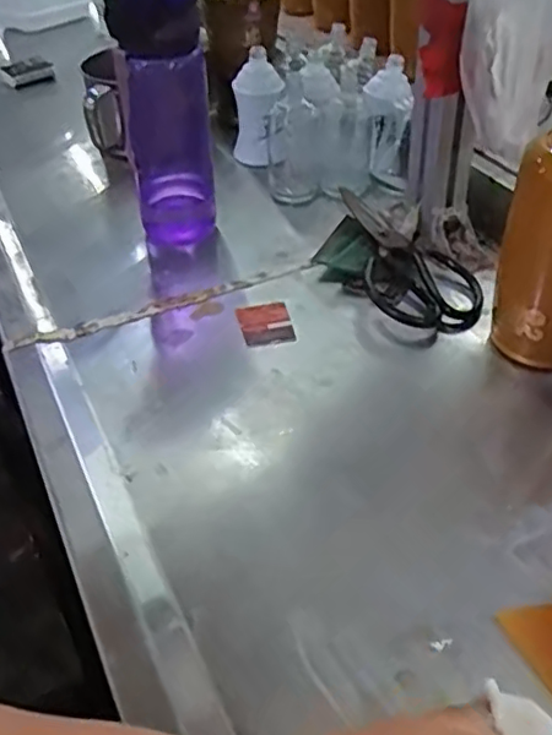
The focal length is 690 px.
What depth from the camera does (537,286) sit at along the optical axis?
0.476 m

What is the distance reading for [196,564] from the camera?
413mm

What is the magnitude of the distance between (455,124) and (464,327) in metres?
0.170

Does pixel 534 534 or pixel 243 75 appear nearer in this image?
pixel 534 534

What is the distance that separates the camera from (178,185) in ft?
2.099

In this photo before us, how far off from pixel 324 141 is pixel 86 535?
0.432 metres

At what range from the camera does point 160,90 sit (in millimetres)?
555

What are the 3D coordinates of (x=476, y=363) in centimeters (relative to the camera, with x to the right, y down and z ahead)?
(15.6, -0.3, 52.7)

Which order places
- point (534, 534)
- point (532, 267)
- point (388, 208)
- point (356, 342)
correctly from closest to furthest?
point (534, 534) → point (532, 267) → point (356, 342) → point (388, 208)

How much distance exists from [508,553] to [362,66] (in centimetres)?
55.5

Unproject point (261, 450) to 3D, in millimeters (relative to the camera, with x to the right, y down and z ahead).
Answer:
(-9, 55, 462)

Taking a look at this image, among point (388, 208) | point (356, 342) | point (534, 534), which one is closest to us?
point (534, 534)

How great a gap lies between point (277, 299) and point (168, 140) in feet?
0.586

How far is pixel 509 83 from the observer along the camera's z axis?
43.1cm

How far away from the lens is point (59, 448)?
1.600ft

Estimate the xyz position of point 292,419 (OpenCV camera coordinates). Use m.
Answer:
(0.012, 0.036, 0.477)

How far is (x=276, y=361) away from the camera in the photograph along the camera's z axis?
52.8 centimetres

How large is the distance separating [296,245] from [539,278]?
0.268 m

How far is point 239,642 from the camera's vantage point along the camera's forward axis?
36.4 centimetres

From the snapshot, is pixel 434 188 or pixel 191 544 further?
pixel 434 188

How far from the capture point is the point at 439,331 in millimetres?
546

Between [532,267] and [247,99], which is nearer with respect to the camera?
[532,267]

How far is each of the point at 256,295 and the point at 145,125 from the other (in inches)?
6.81
